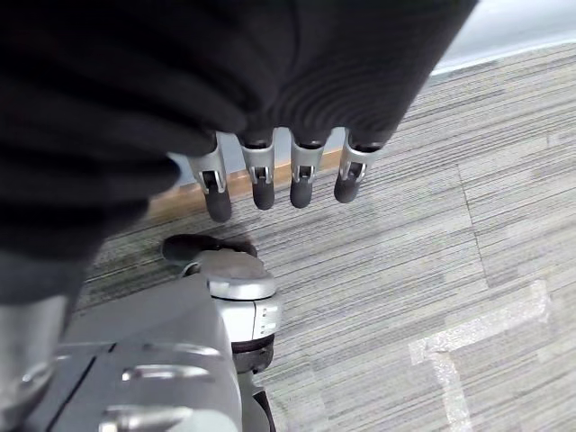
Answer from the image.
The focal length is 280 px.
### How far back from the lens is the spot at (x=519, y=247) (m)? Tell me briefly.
It's about 0.64 m away.

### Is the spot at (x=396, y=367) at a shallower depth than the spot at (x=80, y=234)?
no

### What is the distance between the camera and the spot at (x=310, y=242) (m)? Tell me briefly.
The camera is 0.60 m from the spot at (x=310, y=242).

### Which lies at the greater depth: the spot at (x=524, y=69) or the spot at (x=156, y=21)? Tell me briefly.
The spot at (x=524, y=69) is further away.

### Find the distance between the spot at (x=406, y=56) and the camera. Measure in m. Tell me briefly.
The camera is 0.07 m from the spot at (x=406, y=56).

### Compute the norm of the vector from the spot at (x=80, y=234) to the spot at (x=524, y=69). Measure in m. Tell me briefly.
The distance is about 0.86 m.

